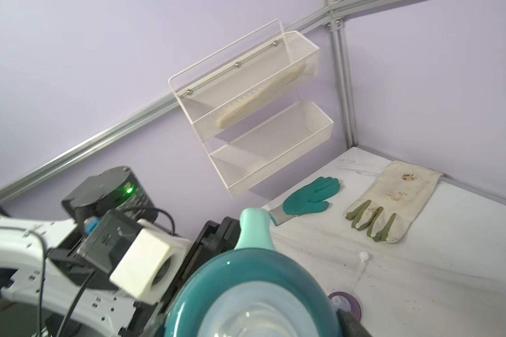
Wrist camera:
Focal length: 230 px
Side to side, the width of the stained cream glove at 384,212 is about 13.3 centimetres.
